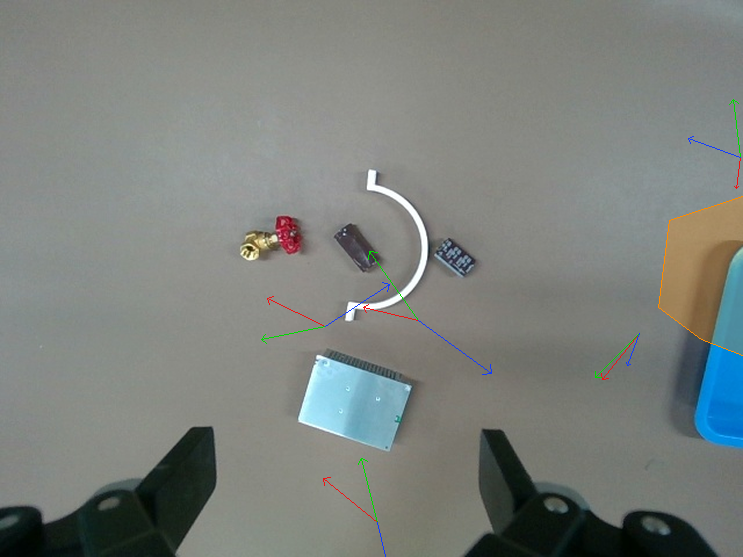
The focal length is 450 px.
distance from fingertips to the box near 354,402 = 43.8 centimetres
